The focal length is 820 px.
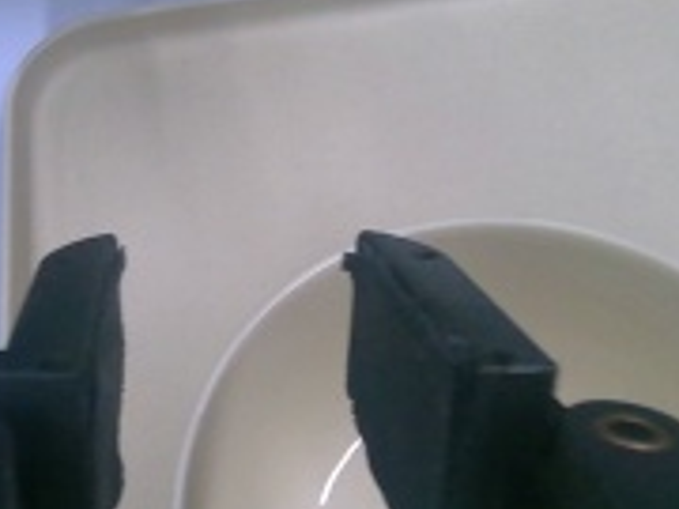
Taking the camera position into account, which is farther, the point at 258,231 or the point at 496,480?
the point at 258,231

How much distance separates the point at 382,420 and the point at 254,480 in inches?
4.84

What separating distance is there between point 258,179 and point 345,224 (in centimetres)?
3.1

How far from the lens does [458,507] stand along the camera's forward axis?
0.081 meters

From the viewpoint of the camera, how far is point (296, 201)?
0.255m

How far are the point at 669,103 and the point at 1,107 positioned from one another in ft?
0.703

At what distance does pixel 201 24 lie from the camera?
0.914ft

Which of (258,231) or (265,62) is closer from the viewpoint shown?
(258,231)

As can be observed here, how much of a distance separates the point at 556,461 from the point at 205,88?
219 mm

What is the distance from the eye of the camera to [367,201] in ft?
0.839

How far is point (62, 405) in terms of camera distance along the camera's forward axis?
0.067 m

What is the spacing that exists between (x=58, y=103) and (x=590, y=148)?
169 millimetres

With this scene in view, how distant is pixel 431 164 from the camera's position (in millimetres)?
262

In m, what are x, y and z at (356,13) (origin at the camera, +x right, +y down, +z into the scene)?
(0.005, -0.082, 0.286)

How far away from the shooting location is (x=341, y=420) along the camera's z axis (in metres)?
0.221

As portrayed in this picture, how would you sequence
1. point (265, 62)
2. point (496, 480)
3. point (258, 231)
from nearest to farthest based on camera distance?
point (496, 480) → point (258, 231) → point (265, 62)

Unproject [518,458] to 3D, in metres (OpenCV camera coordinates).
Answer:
(0.016, 0.019, 0.080)

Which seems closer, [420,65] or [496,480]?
[496,480]

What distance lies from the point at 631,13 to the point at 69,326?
0.847 feet

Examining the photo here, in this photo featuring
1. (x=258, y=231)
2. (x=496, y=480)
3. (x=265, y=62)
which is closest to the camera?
(x=496, y=480)

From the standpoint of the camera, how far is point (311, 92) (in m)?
0.274

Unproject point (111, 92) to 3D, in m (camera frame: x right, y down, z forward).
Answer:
(-0.077, -0.055, 0.270)

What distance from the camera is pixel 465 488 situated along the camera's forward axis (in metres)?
0.080
